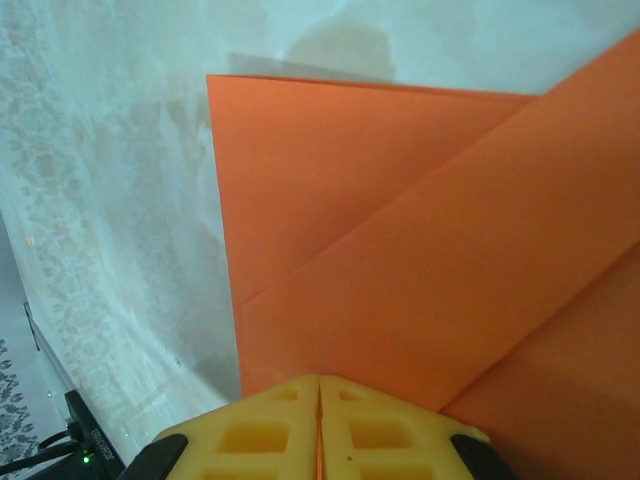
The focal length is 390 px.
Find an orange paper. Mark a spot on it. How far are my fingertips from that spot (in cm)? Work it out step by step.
Where the fingertips would meet: at (323, 392), depth ≈ 9.3 cm
Orange paper: at (412, 229), depth ≈ 6.3 cm
Ahead = object depth − fingertip depth = 6.3 − 9.3 = -3.0 cm
Right of the fingertips ≈ 1.4 cm
Down from the fingertips ≈ -3.8 cm
Total distance = √(ahead² + right² + down²) = √((-3.0)² + 1.4² + (-3.8)²) = 5.0 cm
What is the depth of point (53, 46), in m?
0.17
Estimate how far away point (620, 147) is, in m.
0.04
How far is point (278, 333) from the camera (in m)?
0.10
